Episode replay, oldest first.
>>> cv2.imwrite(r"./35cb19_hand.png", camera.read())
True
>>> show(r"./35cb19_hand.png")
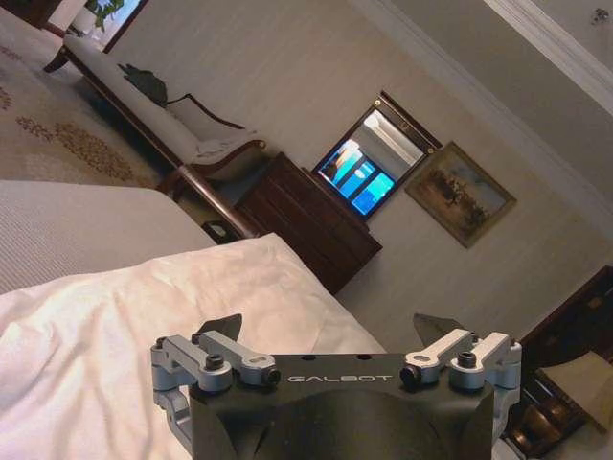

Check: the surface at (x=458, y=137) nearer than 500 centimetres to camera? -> Yes.
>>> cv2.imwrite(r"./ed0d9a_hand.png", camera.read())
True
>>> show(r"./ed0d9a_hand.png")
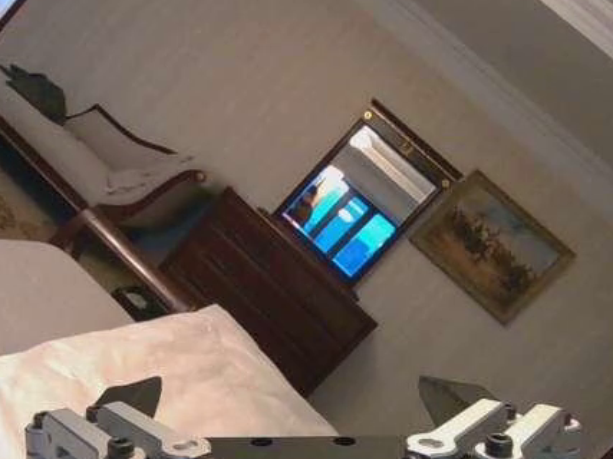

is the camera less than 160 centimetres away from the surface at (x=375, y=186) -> No.
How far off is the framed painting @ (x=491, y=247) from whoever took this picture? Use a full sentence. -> The picture puts the framed painting @ (x=491, y=247) at a depth of 359 centimetres.
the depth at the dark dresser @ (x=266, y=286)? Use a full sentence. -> In this image, the depth of the dark dresser @ (x=266, y=286) is roughly 317 centimetres.
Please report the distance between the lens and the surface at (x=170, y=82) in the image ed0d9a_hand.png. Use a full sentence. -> The camera is separated from the surface at (x=170, y=82) in the image ed0d9a_hand.png by 377 centimetres.
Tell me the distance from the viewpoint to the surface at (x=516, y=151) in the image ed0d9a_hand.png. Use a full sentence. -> Measured from the camera, the surface at (x=516, y=151) in the image ed0d9a_hand.png is 362 centimetres away.
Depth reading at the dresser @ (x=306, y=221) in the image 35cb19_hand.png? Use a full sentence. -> From the lens, the dresser @ (x=306, y=221) in the image 35cb19_hand.png is about 312 centimetres away.
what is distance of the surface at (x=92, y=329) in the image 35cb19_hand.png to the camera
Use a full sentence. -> The surface at (x=92, y=329) in the image 35cb19_hand.png appears at a camera distance of 53 centimetres.
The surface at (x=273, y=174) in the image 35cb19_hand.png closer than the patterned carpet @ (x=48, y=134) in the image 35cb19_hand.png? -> No.
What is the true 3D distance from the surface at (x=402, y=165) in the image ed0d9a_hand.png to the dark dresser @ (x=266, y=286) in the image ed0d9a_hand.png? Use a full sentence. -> In the real scene, the surface at (x=402, y=165) in the image ed0d9a_hand.png and the dark dresser @ (x=266, y=286) in the image ed0d9a_hand.png are separated by 118 centimetres, point to point.
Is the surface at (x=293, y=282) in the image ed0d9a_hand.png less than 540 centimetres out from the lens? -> Yes.
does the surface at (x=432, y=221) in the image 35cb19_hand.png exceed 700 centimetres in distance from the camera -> No.
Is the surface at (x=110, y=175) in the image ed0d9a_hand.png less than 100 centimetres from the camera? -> No.
